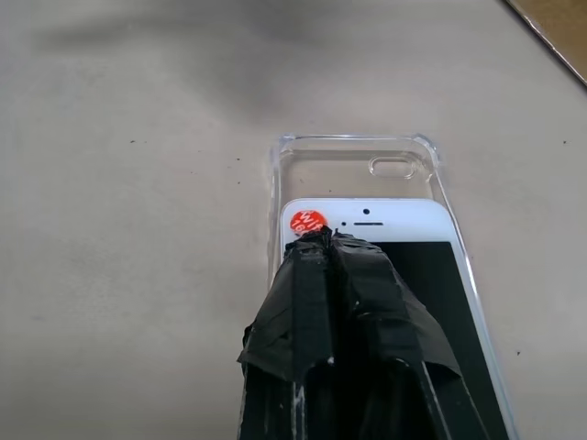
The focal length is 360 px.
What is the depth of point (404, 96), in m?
0.147
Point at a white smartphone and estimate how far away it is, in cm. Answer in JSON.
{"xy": [404, 225], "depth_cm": 11.7}
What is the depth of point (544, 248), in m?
0.125
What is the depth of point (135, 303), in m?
0.108
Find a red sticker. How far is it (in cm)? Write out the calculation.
Position in the image: (304, 222)
Edge pixels: (290, 226), (324, 216)
Apparent span = √((324 - 290)² + (226 - 216)²) = 35 px
True span ≈ 1.1 cm
Distance from the camera = focal length × true span / apparent span = 360 × 1.1 / 35 = 11.3 cm
